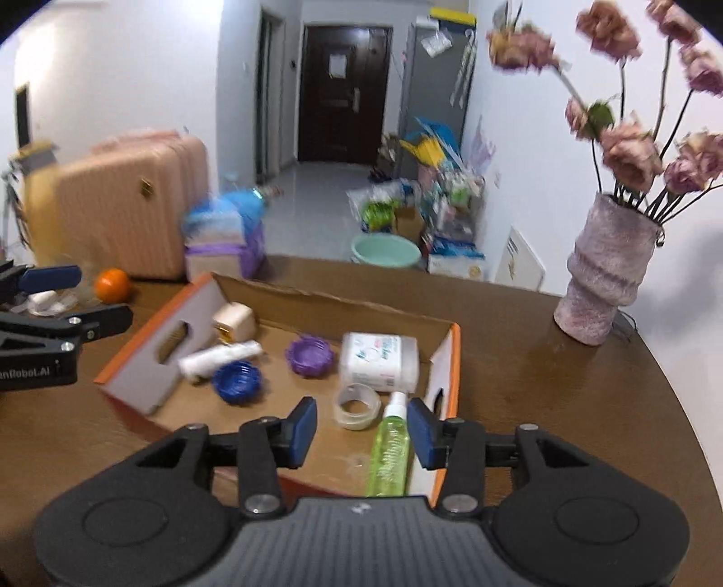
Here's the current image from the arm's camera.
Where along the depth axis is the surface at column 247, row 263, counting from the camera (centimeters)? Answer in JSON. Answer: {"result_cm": 51.8}
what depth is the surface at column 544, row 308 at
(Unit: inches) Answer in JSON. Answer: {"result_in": 21.7}
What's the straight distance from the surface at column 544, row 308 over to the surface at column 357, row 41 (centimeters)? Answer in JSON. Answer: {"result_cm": 450.4}
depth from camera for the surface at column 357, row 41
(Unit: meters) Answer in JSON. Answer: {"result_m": 3.177}
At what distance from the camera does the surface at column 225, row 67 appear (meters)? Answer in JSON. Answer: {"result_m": 1.928}
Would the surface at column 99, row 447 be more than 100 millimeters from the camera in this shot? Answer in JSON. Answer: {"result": true}
